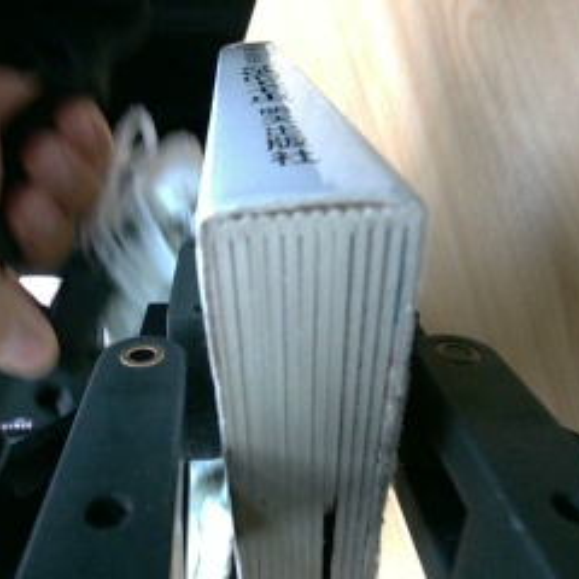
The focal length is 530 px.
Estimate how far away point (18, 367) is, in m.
0.160
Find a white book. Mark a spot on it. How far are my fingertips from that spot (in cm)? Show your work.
Where the fingertips would meet: at (283, 299), depth ≈ 11.2 cm
White book: at (310, 208), depth ≈ 5.2 cm
Forward = object depth − fingertip depth = 5.2 − 11.2 = -6.0 cm
Right of the fingertips ≈ -0.3 cm
Down from the fingertips ≈ -1.0 cm
Total distance = √(forward² + right² + down²) = √((-6.0)² + (-0.3)² + (-1.0)²) = 6.1 cm
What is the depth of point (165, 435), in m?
0.061
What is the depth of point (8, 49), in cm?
15.0
